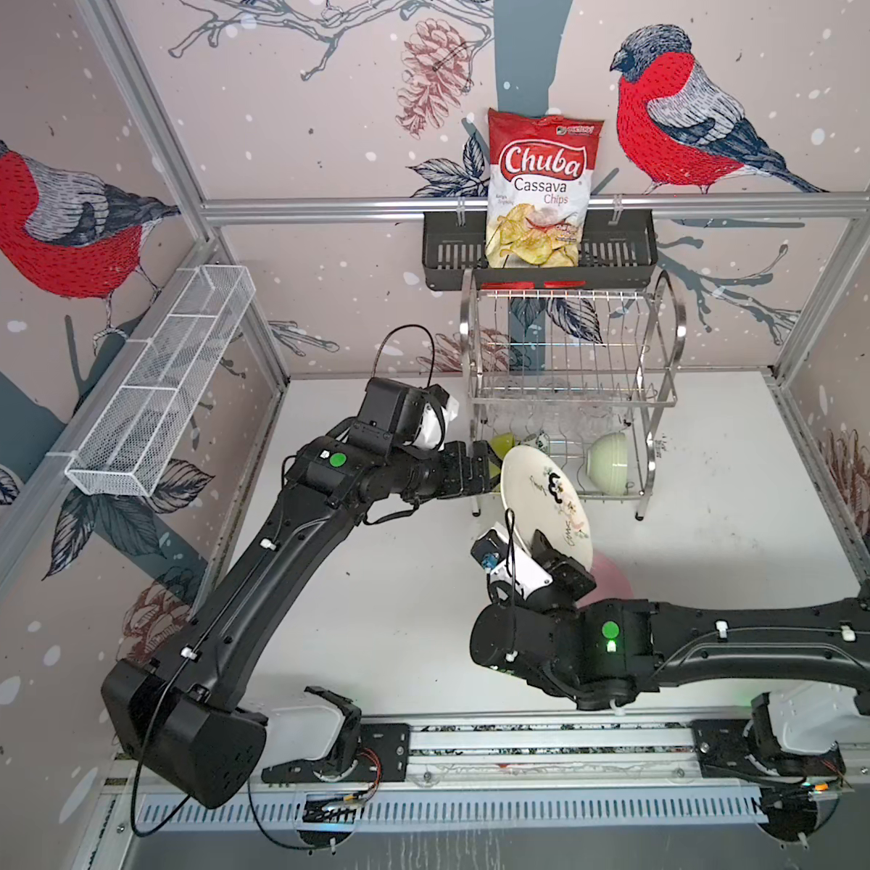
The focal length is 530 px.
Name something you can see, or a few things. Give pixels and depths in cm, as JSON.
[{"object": "red Chuba chips bag", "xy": [543, 170], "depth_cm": 84.4}, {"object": "pale green bowl", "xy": [608, 460], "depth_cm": 90.5}, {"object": "white wire mesh shelf", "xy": [138, 417], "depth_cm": 74.8}]
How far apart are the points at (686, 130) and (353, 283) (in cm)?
68.3
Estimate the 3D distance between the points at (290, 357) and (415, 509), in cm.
77.7
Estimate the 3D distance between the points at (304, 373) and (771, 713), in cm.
112.5
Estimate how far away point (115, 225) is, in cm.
78.3
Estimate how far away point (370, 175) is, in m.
0.918
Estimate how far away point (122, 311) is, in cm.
79.1
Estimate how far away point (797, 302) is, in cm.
113.6
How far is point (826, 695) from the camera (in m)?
0.535
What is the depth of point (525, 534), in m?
0.674
